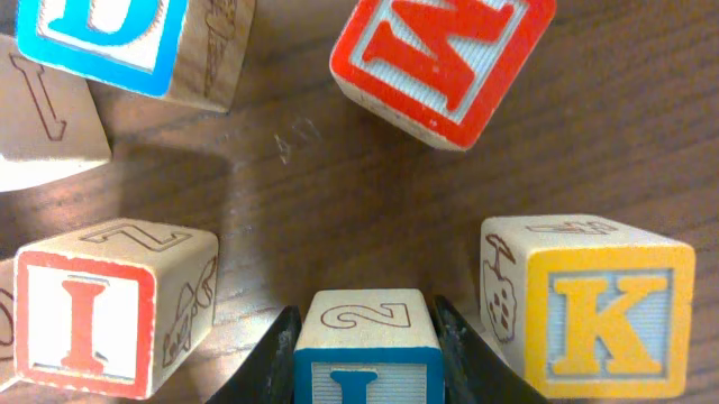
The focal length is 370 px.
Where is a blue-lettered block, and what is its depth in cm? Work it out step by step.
Pixel: (366, 354)
Opposite edges: (296, 346), (439, 346)
Apparent span = 439 - 296 = 143 px
Physical span: about 2.8 cm
Distance = focal length * physical span / apparent span = 370 * 2.8 / 143 = 7.2 cm
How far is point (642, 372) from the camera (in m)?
0.068
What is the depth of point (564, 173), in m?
0.095
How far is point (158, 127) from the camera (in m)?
0.099
